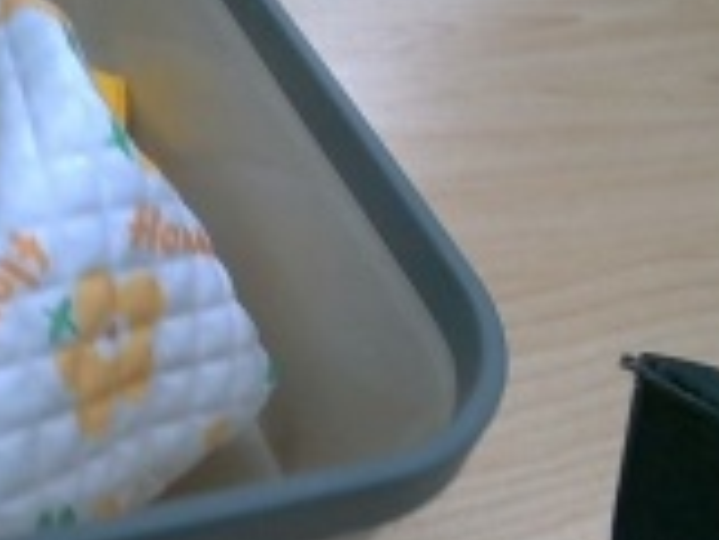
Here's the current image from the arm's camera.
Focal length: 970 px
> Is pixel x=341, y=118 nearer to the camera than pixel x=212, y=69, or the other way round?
Pixel x=341, y=118
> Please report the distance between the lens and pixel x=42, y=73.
0.183 metres
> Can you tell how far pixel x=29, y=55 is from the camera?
0.187 metres
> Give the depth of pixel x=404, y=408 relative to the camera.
0.196 metres
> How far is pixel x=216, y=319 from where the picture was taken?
0.200 metres
